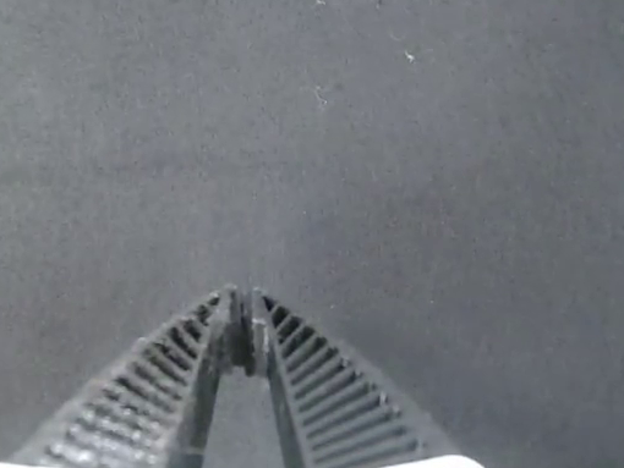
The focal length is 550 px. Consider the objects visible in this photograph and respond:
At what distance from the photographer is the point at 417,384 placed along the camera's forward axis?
0.15 m

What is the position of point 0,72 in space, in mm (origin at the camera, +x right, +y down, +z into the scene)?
(-94, -49, 163)

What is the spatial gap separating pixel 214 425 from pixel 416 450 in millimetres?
79

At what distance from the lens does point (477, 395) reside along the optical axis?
150mm

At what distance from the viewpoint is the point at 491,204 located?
15.5 centimetres

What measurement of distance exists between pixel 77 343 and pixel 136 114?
0.223 ft

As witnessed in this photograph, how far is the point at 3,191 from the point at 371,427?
128 mm

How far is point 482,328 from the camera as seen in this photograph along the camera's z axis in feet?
0.50

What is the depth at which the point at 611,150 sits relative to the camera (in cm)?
15.7

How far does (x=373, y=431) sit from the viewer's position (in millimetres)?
89

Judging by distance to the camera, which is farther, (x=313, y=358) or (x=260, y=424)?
(x=260, y=424)

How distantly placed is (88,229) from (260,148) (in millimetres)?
54

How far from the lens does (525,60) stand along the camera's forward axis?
0.16m

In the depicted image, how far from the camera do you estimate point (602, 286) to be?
6.01 inches

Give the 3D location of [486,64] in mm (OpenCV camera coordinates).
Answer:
(49, -48, 160)

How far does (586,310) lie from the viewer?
152mm

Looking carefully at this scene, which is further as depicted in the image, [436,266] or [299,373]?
[436,266]

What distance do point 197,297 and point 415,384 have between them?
0.06 metres

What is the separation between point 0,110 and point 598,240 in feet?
0.57

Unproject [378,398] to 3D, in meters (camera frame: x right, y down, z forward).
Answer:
(0.011, 0.028, 0.095)
